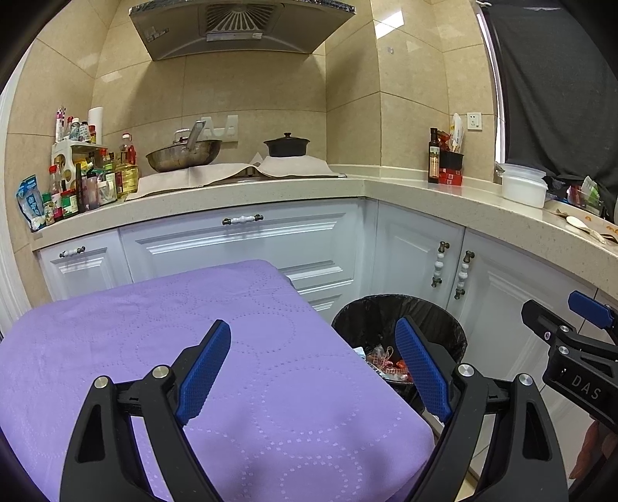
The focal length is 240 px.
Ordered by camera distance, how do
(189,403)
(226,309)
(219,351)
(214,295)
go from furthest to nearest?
(214,295) > (226,309) > (219,351) > (189,403)

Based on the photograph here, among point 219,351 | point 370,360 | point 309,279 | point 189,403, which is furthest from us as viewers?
point 309,279

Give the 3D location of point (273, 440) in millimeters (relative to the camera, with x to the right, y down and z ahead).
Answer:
(-36, 167, 170)

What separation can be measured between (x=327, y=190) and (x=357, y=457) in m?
0.68

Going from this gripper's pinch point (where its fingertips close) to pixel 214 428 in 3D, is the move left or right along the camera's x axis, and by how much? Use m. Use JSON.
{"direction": "left", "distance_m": 0.096}

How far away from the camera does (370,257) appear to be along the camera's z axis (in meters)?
0.84

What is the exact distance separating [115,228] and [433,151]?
3.745ft

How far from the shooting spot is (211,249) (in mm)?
656

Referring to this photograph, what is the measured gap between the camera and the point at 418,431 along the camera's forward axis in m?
0.17

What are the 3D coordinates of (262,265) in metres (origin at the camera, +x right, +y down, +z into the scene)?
(-0.115, 0.014, 0.533)

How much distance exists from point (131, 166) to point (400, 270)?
108.8cm

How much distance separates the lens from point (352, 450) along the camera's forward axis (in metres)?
0.16

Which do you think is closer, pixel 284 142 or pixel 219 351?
pixel 219 351

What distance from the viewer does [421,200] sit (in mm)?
528

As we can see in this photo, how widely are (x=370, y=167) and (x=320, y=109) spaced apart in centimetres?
56.4

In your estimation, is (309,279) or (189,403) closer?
(189,403)

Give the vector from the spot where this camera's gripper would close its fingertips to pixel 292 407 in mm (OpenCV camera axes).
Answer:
(-20, 116, 76)

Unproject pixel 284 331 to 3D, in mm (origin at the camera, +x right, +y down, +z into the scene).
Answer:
(-40, 101, 319)

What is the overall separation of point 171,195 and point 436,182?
94.8cm

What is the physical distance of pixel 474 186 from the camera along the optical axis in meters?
0.86

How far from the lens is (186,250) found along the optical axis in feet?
2.06

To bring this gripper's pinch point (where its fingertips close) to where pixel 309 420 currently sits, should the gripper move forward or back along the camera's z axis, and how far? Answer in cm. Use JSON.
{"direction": "forward", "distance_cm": 6.1}

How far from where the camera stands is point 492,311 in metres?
0.40

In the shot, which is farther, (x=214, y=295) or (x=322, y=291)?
(x=322, y=291)

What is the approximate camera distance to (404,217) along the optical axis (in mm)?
636

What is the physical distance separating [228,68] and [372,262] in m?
1.19

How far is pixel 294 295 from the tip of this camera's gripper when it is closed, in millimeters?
288
